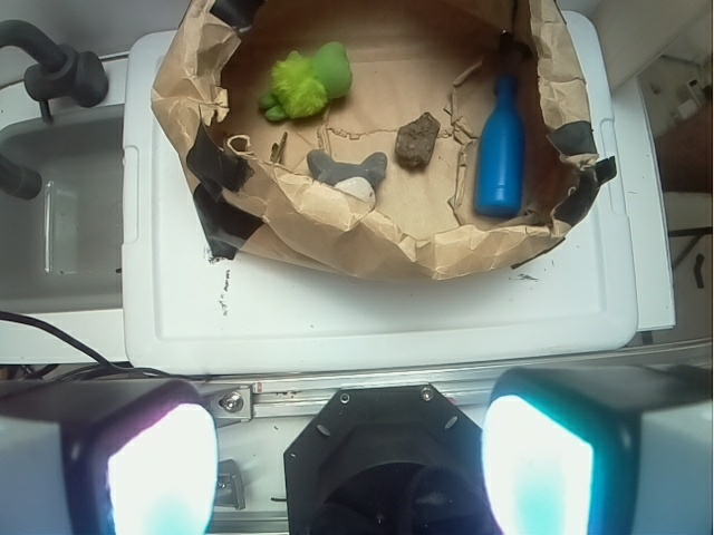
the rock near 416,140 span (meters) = 0.04
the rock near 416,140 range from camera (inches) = 11
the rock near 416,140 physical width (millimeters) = 29
